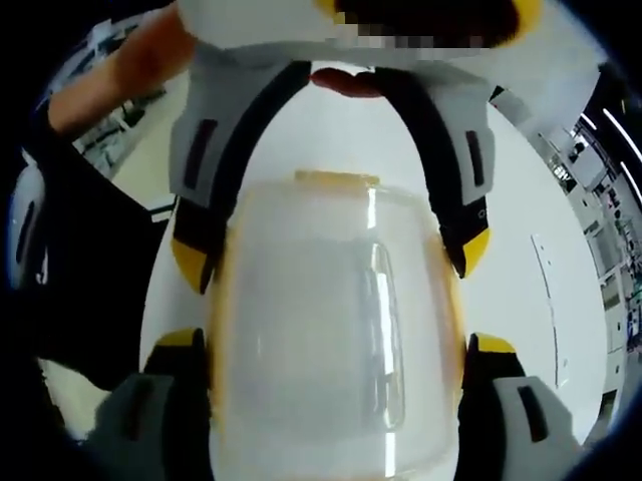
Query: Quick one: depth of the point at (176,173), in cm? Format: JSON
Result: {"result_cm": 6.1}
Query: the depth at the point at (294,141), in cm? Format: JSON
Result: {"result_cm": 28.9}
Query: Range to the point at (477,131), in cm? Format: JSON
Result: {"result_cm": 6.2}
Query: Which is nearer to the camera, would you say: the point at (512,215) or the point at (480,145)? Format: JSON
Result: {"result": "point at (480,145)"}
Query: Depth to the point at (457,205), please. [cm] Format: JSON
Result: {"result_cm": 8.3}
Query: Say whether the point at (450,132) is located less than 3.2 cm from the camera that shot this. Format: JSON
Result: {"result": false}
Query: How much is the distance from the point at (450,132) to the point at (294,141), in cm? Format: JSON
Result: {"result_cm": 27.1}
